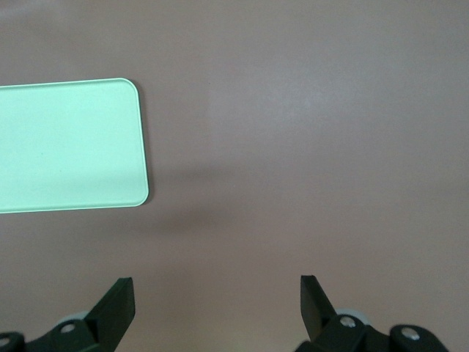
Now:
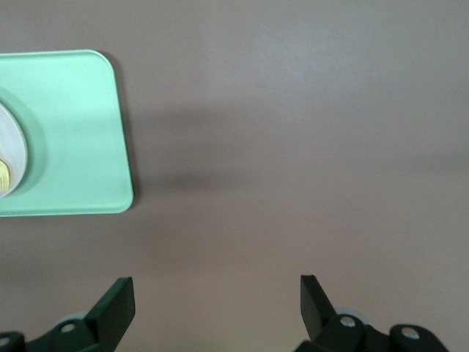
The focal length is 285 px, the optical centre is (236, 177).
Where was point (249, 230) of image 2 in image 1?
[244, 221]
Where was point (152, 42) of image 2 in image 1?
[168, 72]
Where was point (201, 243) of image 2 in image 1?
[204, 233]
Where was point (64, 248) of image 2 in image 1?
[88, 240]
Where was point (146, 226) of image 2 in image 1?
[158, 219]
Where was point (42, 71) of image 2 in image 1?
[84, 94]
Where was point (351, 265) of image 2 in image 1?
[332, 251]
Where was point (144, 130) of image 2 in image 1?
[160, 137]
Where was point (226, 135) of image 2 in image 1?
[224, 140]
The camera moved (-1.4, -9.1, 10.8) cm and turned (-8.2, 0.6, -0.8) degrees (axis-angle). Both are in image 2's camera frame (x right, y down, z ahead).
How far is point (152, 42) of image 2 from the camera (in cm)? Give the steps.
Match in image 1: (168, 72)
Lens distortion: small
Without the rotation = (168, 72) rotated by (8.2, -0.6, 0.8) degrees = (162, 21)
Shift in y = 21 - 42 = -21 px
Pixels from centre = 21 - 177 = -156 px
Depth = (focal length * move down - pixels from centre * move ahead) / shift = (285 * (-9.1) - (-156) * 10.8) / (-21) = (-2593.5 - (-1684.8)) / (-21) = -908.7 / (-21) = 43.3 cm
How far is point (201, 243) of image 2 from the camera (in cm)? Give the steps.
Match in image 1: (204, 233)
Lens distortion: small
Without the rotation = (204, 233) rotated by (8.2, -0.6, 0.8) degrees = (201, 191)
Shift in y = 191 - 243 = -52 px
Pixels from centre = 191 - 177 = 14 px
Depth = (focal length * move down - pixels from centre * move ahead) / shift = (285 * (-9.1) - 14 * 10.8) / (-52) = (-2593.5 - 151.2) / (-52) = -2744.7 / (-52) = 52.8 cm
